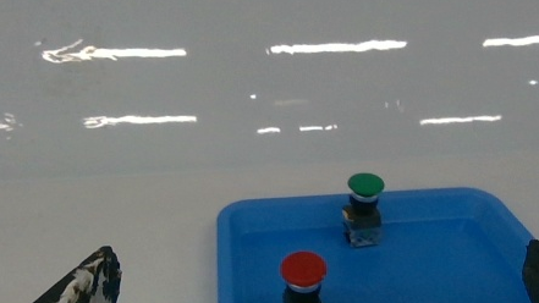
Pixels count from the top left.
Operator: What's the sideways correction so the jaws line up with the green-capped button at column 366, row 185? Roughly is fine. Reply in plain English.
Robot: I'd say 8 centimetres right.
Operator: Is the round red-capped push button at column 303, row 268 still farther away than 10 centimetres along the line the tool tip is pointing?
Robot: yes
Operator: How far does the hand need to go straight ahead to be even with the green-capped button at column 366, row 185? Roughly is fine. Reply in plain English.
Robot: Roughly 35 centimetres ahead of the tips.
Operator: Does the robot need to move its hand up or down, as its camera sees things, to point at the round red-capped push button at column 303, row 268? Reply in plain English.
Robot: Shift down, then it points at the round red-capped push button at column 303, row 268.
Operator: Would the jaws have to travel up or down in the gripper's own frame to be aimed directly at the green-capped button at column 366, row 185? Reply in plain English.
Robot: In the gripper frame, pointing straight at the green-capped button at column 366, row 185 requires the gripper to move down.
